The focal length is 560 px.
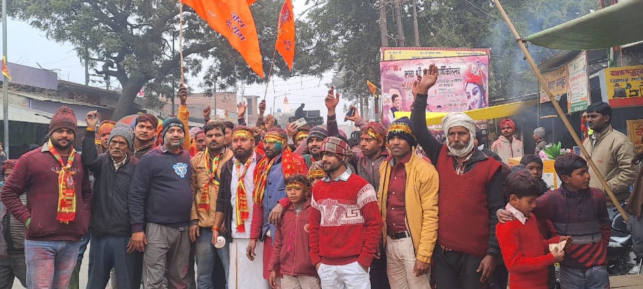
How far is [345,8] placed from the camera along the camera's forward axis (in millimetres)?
25810

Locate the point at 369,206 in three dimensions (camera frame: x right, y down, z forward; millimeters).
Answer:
(383, 499, 4460)

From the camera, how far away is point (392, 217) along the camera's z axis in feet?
15.1

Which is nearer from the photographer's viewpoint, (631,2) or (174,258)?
(631,2)

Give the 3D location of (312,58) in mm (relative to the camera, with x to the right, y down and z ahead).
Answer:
(-473, -4453, 28770)

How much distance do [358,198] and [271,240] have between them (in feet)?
4.25

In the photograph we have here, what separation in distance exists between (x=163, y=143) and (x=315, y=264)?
2.32 metres

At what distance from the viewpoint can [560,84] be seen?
1034cm

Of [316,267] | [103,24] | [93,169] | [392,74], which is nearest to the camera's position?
[316,267]

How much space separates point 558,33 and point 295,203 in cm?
268

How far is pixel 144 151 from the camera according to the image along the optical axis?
6413 mm

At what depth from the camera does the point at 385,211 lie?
15.3 feet

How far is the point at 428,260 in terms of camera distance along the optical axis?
4.32m

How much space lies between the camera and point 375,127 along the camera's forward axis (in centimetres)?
510

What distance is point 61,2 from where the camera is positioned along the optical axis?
2600 cm

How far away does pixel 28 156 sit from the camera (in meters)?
5.09

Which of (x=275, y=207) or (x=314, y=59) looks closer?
(x=275, y=207)

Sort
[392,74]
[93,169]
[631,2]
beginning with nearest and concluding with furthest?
[631,2], [93,169], [392,74]

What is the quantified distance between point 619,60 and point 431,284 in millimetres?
5166

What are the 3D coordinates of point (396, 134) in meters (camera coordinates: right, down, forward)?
(0.63, -0.08, 4.63)

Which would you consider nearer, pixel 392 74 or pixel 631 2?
pixel 631 2

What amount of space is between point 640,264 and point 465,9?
20.6 m

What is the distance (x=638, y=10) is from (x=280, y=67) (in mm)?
26655
